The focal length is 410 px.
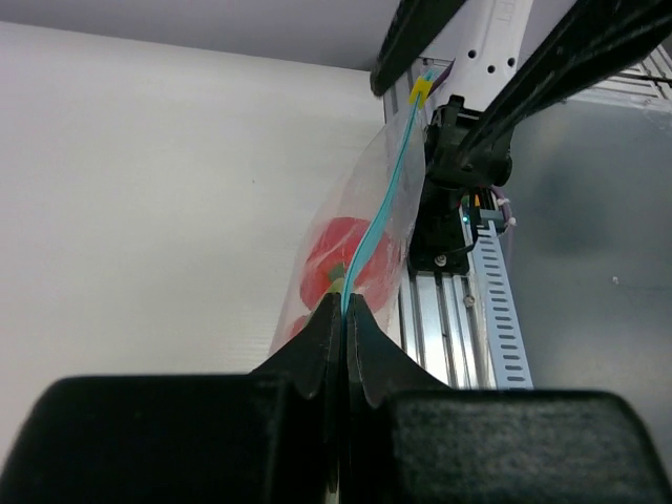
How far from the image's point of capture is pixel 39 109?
1.645 ft

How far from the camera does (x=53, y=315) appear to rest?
1.231 feet

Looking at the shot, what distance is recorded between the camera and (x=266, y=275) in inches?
16.93

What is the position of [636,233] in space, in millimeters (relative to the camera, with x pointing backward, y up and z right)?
(-538, 25, 392)

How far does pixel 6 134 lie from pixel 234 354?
38.4 centimetres

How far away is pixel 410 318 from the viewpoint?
0.43 meters

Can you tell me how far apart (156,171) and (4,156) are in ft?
0.54

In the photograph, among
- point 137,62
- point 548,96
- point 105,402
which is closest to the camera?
point 105,402

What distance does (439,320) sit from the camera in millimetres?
432

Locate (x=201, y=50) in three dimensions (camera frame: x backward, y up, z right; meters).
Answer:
(-0.609, 0.302, -0.210)

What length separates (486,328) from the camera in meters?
0.43

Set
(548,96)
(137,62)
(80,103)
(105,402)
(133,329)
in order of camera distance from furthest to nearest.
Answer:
(137,62) > (80,103) > (133,329) > (548,96) > (105,402)

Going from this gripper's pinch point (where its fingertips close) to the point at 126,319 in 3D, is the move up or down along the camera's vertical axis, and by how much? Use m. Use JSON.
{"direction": "down", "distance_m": 0.044}

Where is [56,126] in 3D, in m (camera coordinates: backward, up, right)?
(-0.491, 0.153, -0.346)

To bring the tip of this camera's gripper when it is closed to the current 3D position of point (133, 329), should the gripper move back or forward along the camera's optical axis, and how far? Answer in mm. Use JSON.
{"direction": "forward", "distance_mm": 231}

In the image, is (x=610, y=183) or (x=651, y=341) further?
(x=610, y=183)

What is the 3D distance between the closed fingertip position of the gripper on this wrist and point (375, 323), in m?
0.04

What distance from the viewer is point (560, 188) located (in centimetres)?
56.2

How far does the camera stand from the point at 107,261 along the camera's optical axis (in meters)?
0.41

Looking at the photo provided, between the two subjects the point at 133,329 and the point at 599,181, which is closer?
the point at 133,329

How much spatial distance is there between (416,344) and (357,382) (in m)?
0.35

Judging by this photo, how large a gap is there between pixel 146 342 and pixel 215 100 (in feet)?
1.13

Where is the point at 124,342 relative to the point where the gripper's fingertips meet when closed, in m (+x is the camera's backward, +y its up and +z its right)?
(-0.223, -0.063, -0.199)

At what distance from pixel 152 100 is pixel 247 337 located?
0.36 metres

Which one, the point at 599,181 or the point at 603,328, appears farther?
the point at 599,181

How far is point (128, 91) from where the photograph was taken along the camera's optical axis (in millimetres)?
540

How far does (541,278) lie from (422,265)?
14.6 cm
